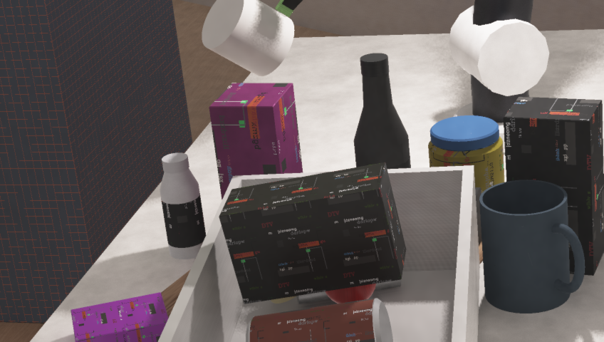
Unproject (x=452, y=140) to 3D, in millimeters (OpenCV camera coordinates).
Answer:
(171, -35, 1538)

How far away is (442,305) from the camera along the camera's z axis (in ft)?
4.60

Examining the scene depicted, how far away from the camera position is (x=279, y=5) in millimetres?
1632

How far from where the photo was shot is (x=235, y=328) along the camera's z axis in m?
1.40

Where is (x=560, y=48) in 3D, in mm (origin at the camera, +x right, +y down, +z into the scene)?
(410, -194, 2149)

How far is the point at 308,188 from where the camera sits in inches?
50.47

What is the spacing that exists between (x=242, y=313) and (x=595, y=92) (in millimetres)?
753

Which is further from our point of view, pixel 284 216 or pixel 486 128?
pixel 486 128

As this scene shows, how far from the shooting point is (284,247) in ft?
4.18

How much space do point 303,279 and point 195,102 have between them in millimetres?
3307

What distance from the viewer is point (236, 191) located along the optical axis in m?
1.32

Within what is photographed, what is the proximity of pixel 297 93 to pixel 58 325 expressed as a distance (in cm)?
72.7

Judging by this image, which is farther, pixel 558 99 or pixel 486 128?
pixel 486 128

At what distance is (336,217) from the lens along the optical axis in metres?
1.25

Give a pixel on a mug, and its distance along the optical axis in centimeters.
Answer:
(528, 246), 135.0 centimeters

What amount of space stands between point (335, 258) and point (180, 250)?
349mm

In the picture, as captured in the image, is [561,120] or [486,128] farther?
[486,128]

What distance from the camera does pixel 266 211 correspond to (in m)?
1.26
